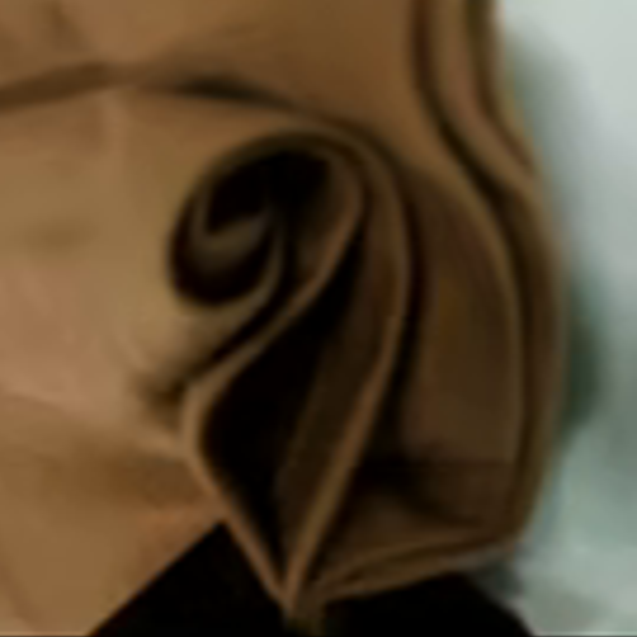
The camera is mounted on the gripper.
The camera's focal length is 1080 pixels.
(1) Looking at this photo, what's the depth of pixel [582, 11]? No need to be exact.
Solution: 12 centimetres
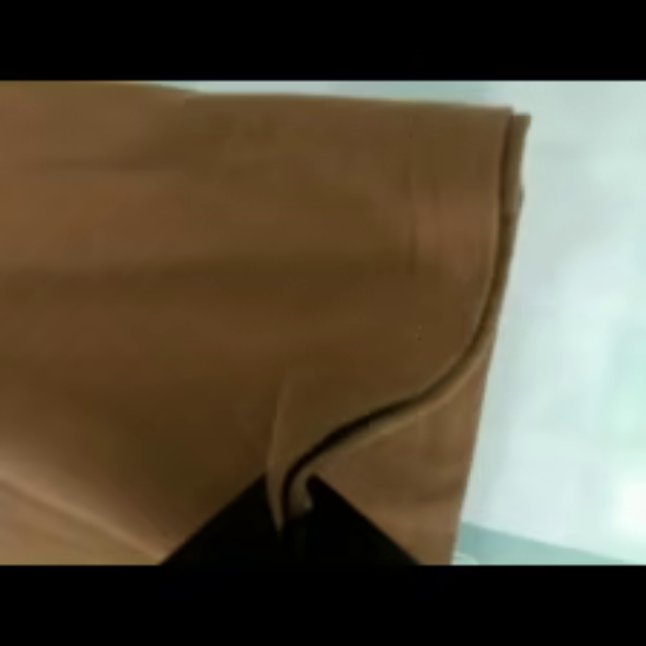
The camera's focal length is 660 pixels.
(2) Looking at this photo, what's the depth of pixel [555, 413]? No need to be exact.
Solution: 20 centimetres
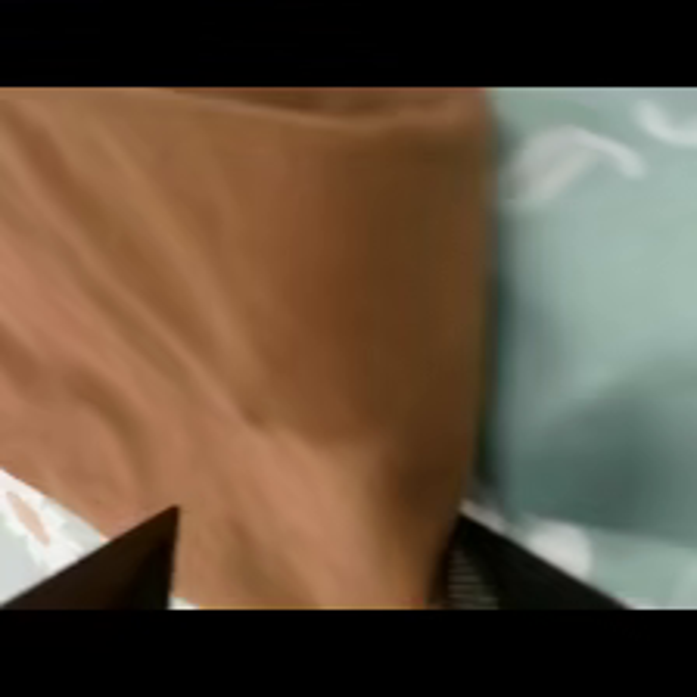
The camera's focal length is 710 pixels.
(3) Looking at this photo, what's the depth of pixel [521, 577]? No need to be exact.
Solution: 15 centimetres
